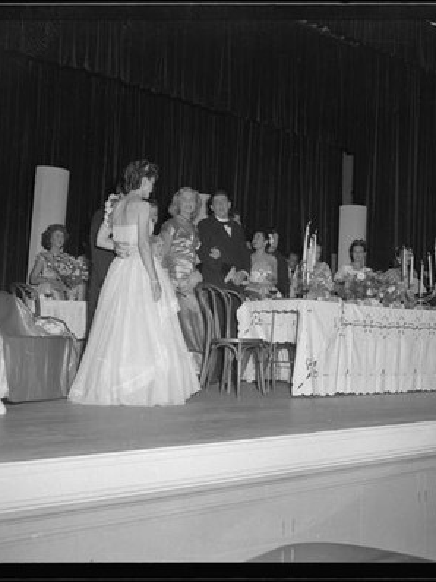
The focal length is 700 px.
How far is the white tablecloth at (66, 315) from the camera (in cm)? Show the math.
Edges: (39, 314), (86, 314)
True span ≈ 34.5 cm
Span in pixels = 86 - 39 = 47 px
Depth = focal length × true span / span in pixels = 700 × 34.5 / 47 = 513.8 cm
